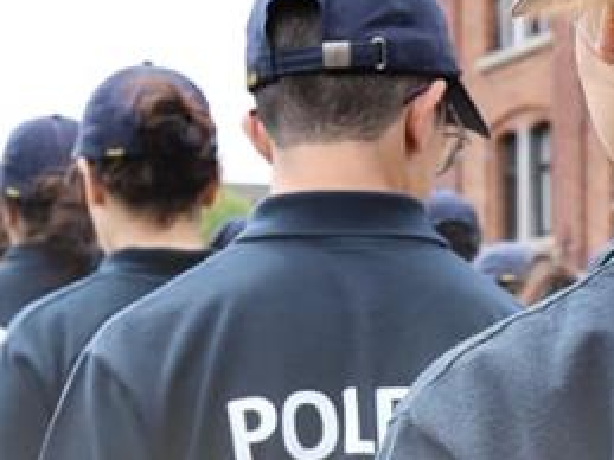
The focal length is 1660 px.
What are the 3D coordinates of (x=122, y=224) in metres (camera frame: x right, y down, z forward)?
(-0.33, -0.01, 2.92)

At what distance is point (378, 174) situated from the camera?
231cm

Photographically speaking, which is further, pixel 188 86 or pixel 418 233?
pixel 188 86

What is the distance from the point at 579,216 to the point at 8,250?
717 inches

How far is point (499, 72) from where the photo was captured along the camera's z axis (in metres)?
23.8

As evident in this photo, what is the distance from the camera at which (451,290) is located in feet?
7.63

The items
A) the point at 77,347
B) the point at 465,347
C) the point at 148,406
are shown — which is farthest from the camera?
the point at 77,347

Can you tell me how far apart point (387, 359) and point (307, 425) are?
0.14m

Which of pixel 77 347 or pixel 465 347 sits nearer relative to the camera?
pixel 465 347

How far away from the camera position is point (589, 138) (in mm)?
22175

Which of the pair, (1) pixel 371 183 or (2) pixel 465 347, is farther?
(1) pixel 371 183

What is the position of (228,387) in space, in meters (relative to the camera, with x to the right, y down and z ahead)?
(-0.10, 0.21, 2.21)

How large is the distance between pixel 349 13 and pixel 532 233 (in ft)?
70.3

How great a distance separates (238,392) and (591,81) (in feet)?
3.15

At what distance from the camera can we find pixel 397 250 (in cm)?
232

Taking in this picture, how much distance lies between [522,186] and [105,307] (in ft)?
69.1

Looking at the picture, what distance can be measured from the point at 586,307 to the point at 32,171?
263 cm

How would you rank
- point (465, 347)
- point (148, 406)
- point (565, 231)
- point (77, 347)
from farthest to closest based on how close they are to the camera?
point (565, 231) → point (77, 347) → point (148, 406) → point (465, 347)

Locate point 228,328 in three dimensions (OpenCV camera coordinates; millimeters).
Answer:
(-105, 131, 2219)

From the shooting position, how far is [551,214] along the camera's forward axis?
75.7ft

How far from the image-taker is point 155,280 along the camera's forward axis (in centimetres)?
290

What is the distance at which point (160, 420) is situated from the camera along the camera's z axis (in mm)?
2188

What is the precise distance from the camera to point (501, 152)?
24276mm
